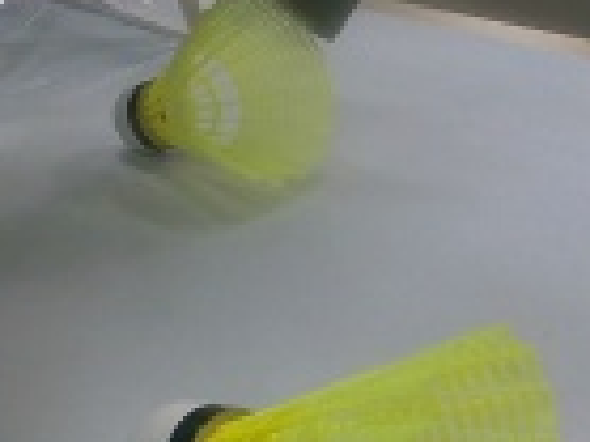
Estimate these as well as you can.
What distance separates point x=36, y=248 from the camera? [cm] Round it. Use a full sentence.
From the viewpoint of this photo, point x=36, y=248 is 29 centimetres away.

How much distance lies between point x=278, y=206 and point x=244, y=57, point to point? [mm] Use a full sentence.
Between point x=278, y=206 and point x=244, y=57, the distance is 52 millimetres.

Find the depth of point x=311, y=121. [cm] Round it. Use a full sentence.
The camera is separated from point x=311, y=121 by 33 centimetres.

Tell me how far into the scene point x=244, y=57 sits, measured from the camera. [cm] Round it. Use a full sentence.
The distance between the lens and point x=244, y=57 is 32 centimetres.

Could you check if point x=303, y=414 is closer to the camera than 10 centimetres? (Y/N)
N

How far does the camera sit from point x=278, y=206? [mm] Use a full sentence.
Along the camera's viewing axis, point x=278, y=206 is 317 millimetres out.

